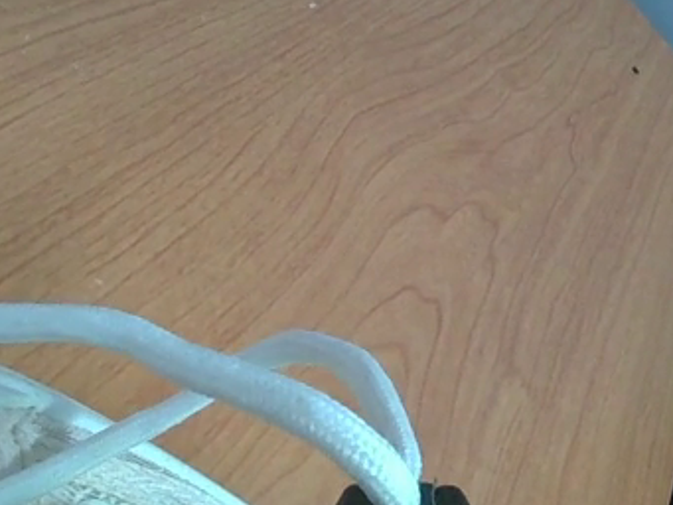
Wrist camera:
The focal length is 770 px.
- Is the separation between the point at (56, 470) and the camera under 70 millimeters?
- No
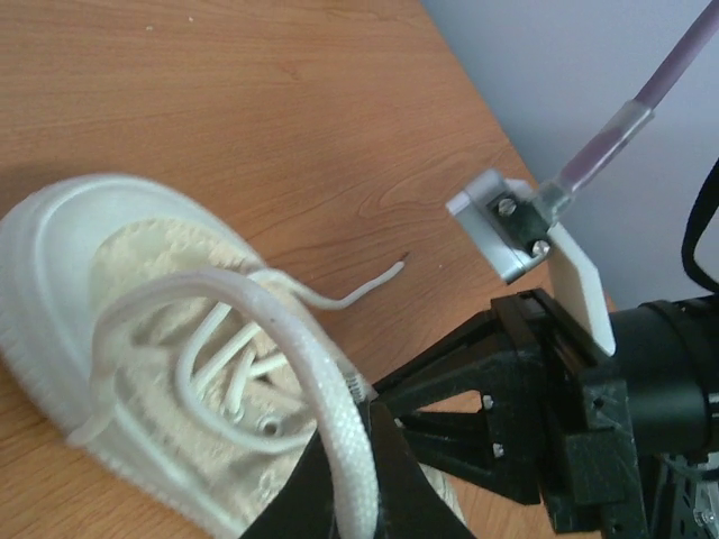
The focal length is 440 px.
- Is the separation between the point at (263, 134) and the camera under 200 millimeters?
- No
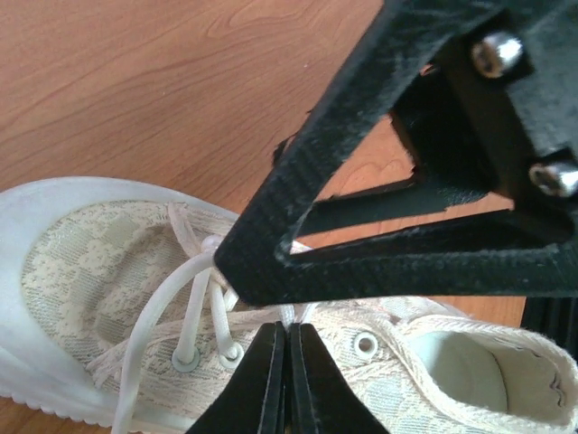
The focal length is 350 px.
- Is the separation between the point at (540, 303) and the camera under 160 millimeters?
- No
